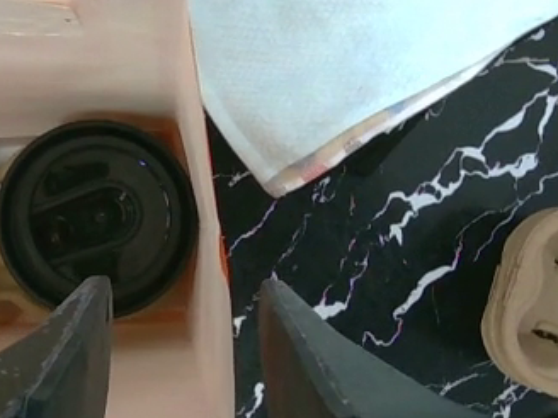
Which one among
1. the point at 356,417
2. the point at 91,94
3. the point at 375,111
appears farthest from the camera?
the point at 375,111

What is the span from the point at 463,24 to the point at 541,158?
116 millimetres

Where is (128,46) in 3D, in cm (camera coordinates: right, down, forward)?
(-4.7, -5.1, 20.3)

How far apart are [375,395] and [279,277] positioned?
33.9cm

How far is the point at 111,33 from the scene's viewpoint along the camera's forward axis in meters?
0.19

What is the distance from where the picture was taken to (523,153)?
0.45 meters

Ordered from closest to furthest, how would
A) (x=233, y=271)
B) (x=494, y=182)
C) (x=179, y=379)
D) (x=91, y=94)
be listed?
(x=179, y=379) → (x=91, y=94) → (x=233, y=271) → (x=494, y=182)

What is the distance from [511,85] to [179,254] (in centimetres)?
27.2

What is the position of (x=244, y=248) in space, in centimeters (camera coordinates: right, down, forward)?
(-2.3, 2.5, 41.9)

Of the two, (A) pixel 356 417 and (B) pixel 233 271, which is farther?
(B) pixel 233 271

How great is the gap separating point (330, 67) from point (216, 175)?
95mm

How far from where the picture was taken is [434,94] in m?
0.40

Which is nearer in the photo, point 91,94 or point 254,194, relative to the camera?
point 91,94

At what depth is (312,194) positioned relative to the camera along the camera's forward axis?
42.7cm

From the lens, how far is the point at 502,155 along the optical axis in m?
0.45

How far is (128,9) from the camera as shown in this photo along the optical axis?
16.7 cm

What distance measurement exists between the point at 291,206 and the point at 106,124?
6.51 inches

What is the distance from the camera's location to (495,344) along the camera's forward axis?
1.277ft

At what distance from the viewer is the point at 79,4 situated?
16.3 cm

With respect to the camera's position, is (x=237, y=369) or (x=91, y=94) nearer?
(x=91, y=94)

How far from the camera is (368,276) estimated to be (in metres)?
0.43

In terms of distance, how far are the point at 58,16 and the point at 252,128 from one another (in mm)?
232

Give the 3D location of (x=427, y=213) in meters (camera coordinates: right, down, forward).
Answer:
(0.093, 0.003, 0.441)
